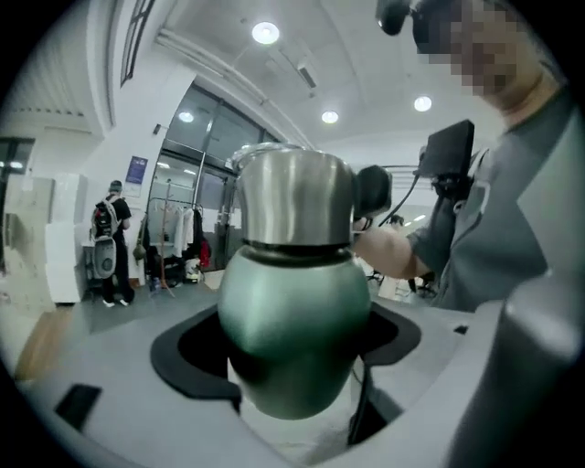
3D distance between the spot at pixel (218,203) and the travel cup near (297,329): 3.62 metres
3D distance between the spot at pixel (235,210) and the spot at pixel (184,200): 1.36 metres
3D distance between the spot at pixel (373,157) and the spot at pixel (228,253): 5.67 metres
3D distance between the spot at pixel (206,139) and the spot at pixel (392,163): 5.58 metres
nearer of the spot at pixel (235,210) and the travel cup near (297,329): the travel cup near (297,329)
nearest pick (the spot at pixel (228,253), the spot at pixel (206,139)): the spot at pixel (206,139)
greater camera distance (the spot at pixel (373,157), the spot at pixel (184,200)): the spot at pixel (373,157)
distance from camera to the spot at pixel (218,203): 3.13 metres
